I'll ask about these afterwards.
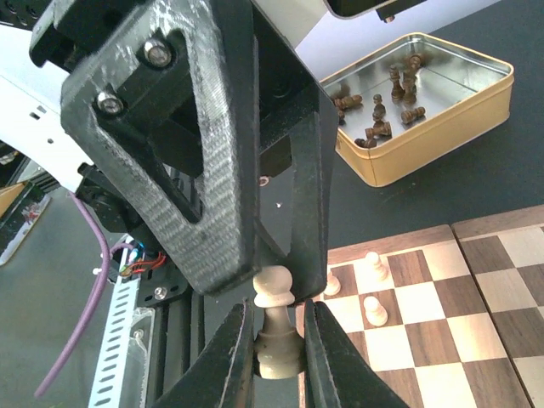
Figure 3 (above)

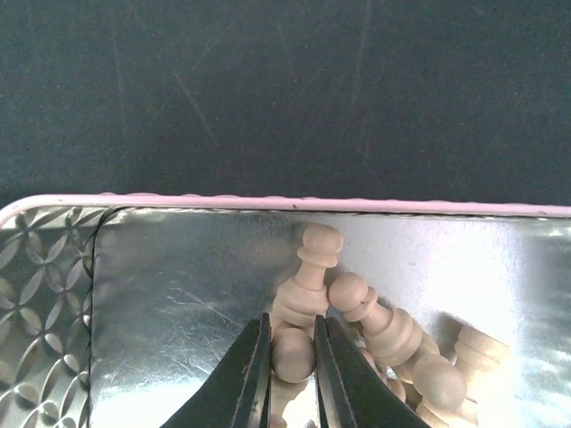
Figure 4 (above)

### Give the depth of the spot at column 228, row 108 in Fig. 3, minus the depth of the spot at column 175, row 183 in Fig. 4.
-4.2 cm

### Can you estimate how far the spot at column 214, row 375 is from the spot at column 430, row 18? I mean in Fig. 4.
12.8 cm

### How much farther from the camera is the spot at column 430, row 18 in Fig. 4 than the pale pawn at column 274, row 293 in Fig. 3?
3.1 cm

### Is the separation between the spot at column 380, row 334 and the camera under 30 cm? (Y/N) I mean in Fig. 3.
Y

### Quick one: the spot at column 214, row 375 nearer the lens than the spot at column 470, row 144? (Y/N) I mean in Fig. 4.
Y

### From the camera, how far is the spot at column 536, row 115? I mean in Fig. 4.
12.1 cm

